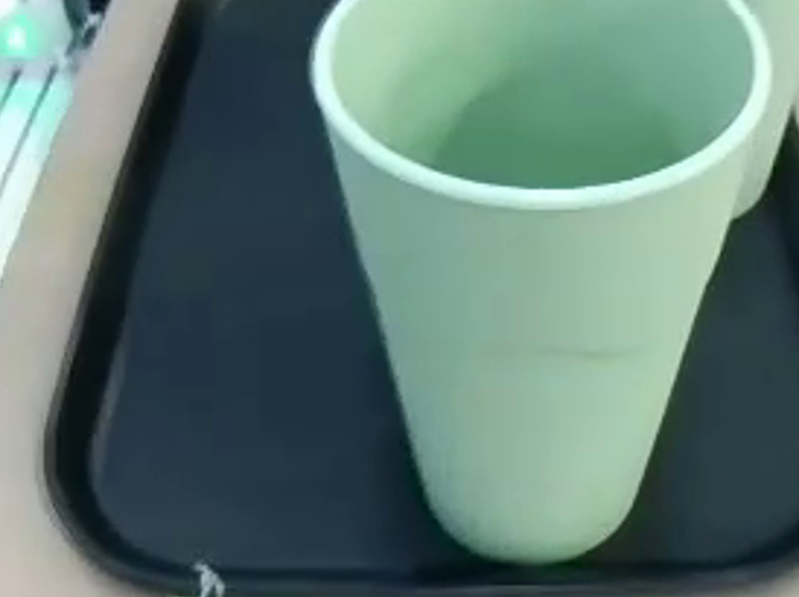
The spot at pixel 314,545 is 0.0cm above the tabletop.
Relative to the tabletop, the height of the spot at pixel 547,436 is 8.1cm.
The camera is 28.2cm above the tabletop.
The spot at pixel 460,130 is 10.9cm above the tabletop.
